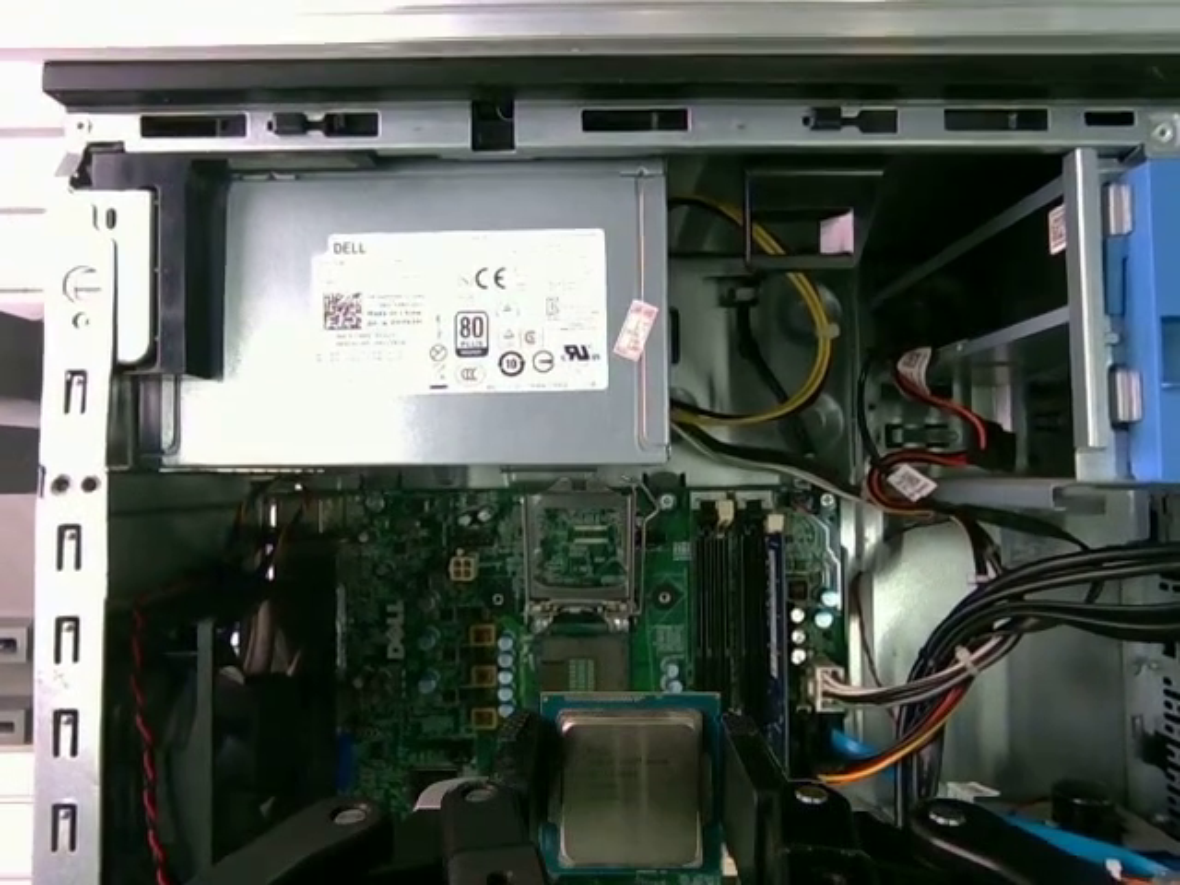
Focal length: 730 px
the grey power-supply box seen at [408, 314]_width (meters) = 0.078
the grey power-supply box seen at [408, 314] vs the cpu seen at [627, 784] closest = cpu
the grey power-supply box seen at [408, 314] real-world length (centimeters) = 11.6
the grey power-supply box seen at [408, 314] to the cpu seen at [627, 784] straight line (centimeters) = 12.5
